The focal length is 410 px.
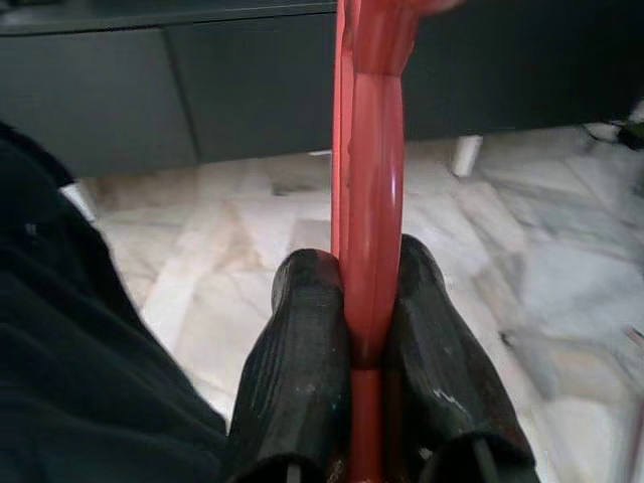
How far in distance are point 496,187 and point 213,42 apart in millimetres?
878

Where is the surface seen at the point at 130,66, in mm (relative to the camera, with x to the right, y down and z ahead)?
(-400, -357, 824)

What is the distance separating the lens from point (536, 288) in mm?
983

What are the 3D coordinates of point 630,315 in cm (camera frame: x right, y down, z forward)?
(69.8, 17.0, 92.7)

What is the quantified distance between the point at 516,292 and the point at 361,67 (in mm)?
1030

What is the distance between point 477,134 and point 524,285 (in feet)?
1.30

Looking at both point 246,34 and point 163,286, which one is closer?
point 246,34

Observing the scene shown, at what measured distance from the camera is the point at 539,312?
94.0 centimetres

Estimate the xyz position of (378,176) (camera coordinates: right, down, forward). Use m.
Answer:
(0.008, -0.010, 0.064)

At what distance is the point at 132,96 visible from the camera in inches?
33.69

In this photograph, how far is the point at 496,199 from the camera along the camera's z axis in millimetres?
1190

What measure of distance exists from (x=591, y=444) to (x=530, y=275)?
386 mm

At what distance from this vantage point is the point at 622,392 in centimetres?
82.2

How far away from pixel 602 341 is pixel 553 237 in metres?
0.30

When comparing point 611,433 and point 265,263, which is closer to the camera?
point 611,433

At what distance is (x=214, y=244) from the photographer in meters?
1.12

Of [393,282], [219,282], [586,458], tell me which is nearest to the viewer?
[393,282]

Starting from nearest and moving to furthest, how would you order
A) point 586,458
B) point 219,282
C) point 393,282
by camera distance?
point 393,282, point 586,458, point 219,282

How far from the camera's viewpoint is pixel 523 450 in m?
0.06

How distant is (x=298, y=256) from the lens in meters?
0.08

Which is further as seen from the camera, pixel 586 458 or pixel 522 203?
pixel 522 203

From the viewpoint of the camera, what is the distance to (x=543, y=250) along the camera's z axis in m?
1.06

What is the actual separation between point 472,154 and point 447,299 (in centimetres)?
123.5
